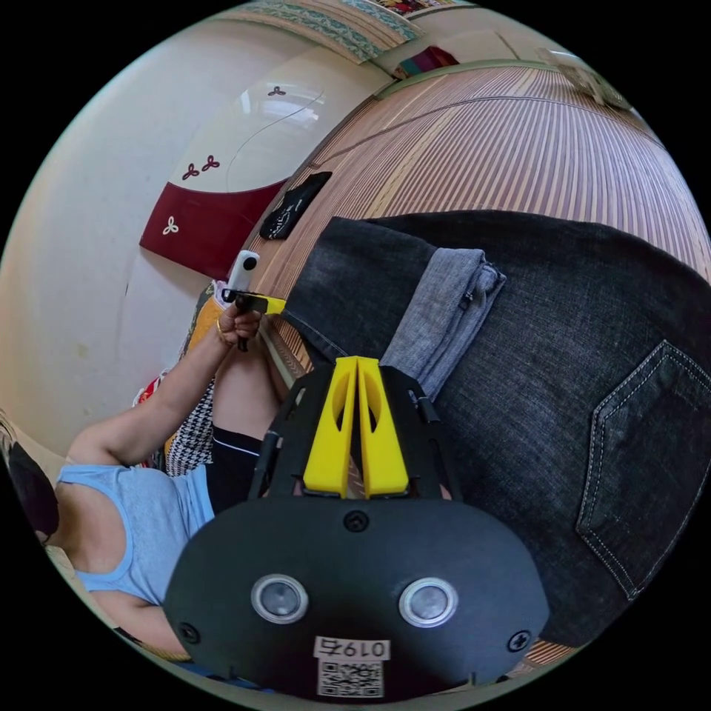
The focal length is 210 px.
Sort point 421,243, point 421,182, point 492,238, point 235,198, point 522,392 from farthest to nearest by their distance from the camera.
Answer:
point 235,198
point 421,182
point 421,243
point 492,238
point 522,392

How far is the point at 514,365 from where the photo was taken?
0.557 feet

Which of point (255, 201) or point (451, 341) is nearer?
point (451, 341)

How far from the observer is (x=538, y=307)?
0.157 metres

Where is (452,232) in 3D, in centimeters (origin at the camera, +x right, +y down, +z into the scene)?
(12.7, -17.7, 23.6)

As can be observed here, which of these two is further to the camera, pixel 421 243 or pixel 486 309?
pixel 421 243

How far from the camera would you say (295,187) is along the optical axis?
108.6 cm

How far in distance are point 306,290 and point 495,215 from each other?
38.0 cm

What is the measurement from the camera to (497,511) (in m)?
0.136

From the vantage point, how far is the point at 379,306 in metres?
0.296

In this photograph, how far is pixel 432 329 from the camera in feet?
0.685

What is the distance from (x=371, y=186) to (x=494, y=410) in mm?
592

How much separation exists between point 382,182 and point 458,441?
0.579 meters

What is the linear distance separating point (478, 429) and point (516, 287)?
0.509 ft

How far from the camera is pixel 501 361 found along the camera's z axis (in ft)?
0.593

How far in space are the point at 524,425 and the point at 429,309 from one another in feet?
0.494

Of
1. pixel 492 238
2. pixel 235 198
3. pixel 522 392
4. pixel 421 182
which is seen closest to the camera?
pixel 522 392

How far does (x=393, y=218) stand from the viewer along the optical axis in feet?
1.037

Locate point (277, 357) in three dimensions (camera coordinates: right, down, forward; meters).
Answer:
(-0.254, -0.017, 0.621)

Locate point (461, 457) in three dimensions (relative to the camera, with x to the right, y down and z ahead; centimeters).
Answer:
(10.3, 9.4, 18.1)

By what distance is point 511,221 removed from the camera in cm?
17.4

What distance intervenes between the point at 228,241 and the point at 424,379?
1.624 meters

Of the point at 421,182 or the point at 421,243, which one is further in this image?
the point at 421,182
